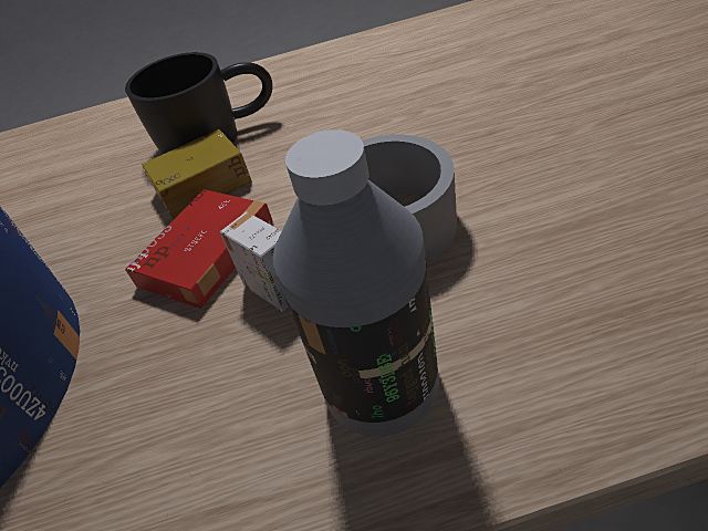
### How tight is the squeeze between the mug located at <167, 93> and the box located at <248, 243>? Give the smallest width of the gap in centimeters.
~16 cm.

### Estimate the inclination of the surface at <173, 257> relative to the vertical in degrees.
~90 degrees.

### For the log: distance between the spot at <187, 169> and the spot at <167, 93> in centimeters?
~13 cm.

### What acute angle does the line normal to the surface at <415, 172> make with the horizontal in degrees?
~0 degrees.

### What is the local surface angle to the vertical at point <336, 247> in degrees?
~32 degrees.

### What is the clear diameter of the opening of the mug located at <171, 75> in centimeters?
~7 cm.

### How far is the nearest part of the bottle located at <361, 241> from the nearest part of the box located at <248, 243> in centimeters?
~5 cm.

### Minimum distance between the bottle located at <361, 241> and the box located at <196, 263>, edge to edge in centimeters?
~11 cm.

